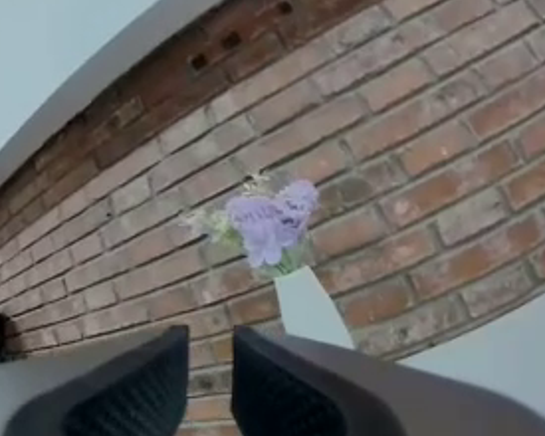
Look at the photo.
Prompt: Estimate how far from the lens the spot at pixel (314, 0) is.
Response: 477 millimetres

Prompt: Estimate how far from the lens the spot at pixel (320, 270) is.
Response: 500 millimetres

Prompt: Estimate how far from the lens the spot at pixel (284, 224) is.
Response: 335 millimetres

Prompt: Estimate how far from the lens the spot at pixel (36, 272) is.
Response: 687 millimetres

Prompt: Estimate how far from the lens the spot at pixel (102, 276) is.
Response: 620 millimetres

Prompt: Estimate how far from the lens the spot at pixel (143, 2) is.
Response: 401 millimetres

